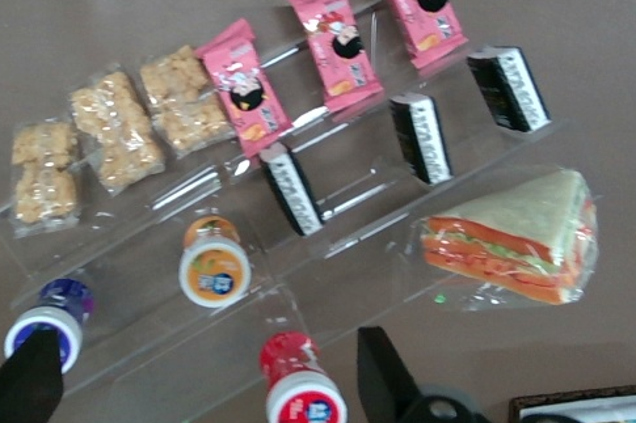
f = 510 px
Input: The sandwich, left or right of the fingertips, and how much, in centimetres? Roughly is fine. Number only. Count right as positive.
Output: 20
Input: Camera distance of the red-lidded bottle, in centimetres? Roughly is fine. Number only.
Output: 35
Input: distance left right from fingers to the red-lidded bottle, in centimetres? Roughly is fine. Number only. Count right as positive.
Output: 5
